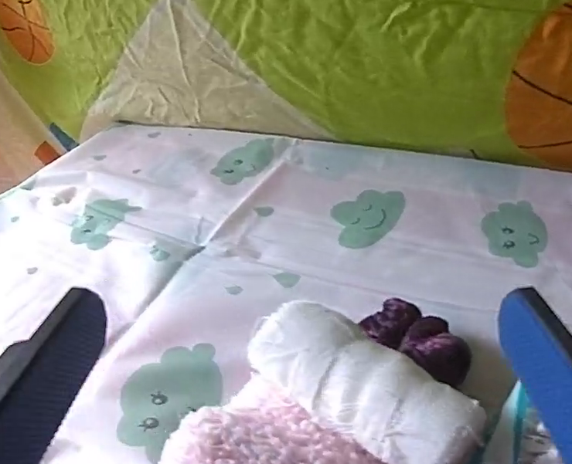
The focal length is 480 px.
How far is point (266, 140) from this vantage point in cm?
39.5

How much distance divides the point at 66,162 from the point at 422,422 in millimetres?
385

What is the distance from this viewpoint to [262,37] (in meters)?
0.316

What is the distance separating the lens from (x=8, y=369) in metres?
0.077

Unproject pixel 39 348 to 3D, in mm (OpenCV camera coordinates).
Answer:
(-49, 25, 85)

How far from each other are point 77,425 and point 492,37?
310 mm

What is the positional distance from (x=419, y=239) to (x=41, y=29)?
42.3 cm

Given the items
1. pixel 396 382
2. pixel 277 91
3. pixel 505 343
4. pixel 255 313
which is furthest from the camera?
pixel 277 91

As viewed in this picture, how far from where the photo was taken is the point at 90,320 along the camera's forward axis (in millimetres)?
105

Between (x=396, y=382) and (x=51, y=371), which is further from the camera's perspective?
(x=396, y=382)

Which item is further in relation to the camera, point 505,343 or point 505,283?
point 505,283

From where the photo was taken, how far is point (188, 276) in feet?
0.878

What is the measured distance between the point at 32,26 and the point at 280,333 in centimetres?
45.1

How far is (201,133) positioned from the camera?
42.1 centimetres

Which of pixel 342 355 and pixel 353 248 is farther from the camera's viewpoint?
pixel 353 248

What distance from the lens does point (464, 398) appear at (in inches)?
5.29

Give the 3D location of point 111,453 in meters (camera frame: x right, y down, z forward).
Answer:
(-0.073, 0.096, 0.176)

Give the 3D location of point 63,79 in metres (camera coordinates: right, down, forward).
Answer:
(-0.246, -0.158, 0.457)

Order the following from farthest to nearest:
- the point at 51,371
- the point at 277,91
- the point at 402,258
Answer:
the point at 277,91 > the point at 402,258 > the point at 51,371

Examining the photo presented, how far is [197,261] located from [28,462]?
20.7cm

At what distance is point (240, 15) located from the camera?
1.021 ft

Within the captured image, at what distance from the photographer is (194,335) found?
0.756 ft

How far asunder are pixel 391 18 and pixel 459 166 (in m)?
0.125
